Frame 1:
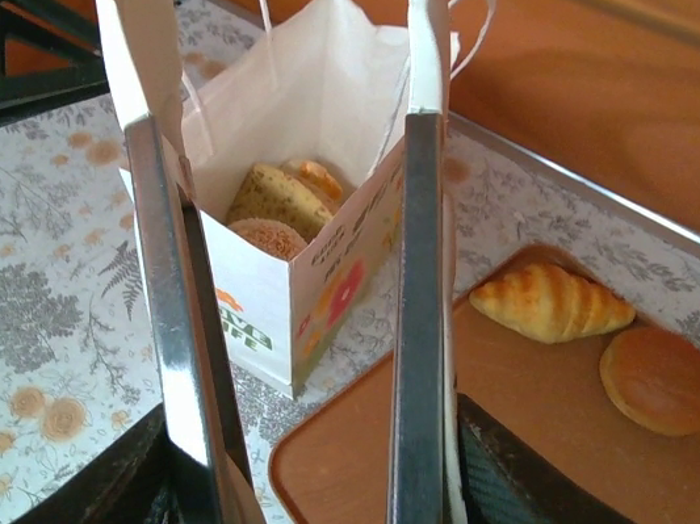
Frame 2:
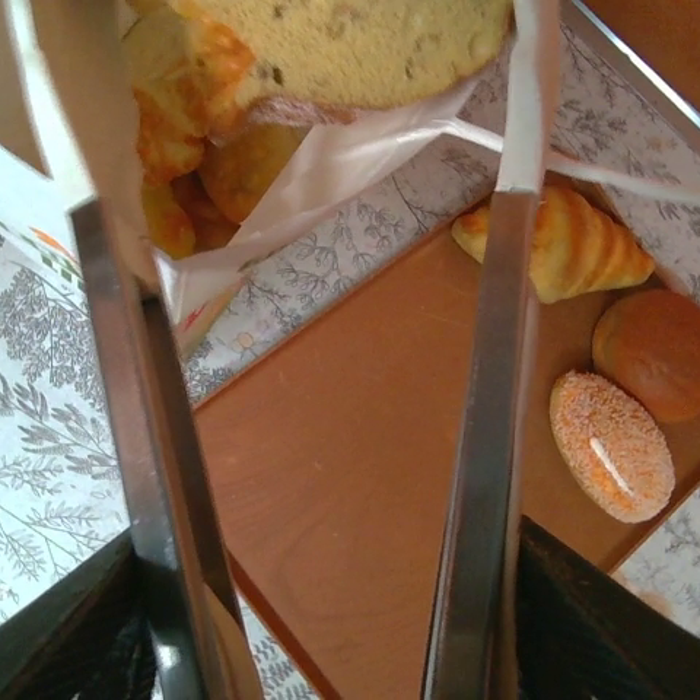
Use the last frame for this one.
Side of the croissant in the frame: right.
